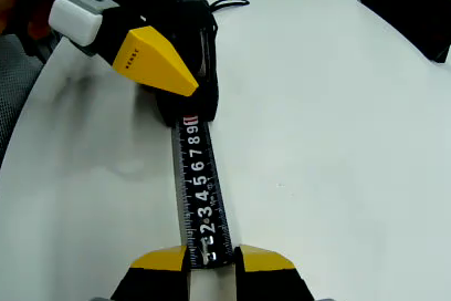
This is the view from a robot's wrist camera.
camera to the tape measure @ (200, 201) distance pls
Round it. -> 12 centimeters
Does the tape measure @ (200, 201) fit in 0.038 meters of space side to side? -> yep
